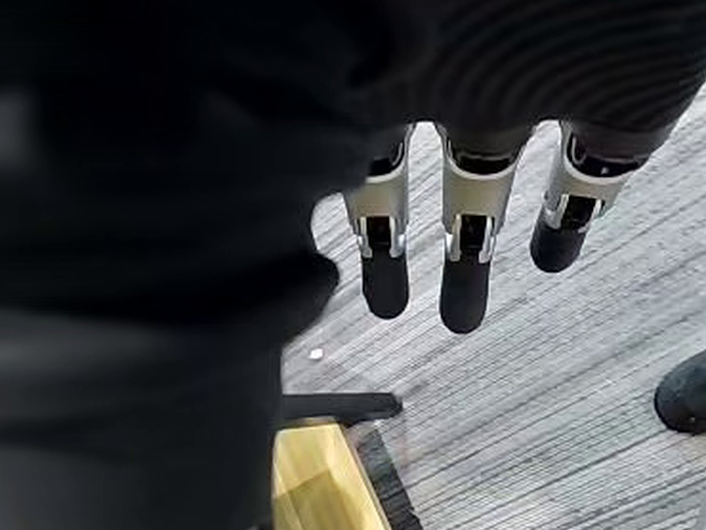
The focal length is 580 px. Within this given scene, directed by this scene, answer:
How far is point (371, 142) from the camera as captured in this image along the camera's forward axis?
0.242ft

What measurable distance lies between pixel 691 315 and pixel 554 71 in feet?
1.597

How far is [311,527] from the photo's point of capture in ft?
1.672

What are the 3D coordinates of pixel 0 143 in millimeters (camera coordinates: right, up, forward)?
(-26, 9, 47)

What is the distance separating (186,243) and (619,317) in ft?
1.728

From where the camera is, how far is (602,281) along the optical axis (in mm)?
521

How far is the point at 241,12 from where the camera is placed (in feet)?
0.166

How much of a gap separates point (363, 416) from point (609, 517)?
258mm

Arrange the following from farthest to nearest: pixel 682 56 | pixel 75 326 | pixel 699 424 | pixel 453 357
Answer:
pixel 453 357, pixel 699 424, pixel 682 56, pixel 75 326

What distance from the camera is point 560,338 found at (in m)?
0.533

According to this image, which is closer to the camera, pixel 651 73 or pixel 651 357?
pixel 651 73

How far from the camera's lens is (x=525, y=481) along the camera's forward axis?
52.5 cm

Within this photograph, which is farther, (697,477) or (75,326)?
(697,477)

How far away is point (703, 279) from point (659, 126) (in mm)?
459

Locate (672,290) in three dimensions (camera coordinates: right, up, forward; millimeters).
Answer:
(286, -22, 487)

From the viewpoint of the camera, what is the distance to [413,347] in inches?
24.19

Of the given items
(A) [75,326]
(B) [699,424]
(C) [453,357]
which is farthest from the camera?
(C) [453,357]

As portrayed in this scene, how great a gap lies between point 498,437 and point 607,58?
1.723ft

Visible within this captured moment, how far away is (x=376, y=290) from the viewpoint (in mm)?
184

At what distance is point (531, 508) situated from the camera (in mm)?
518

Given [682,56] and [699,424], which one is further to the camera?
[699,424]

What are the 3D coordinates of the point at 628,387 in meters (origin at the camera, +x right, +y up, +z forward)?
(0.253, -0.112, 0.492)

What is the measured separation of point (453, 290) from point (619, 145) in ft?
0.241
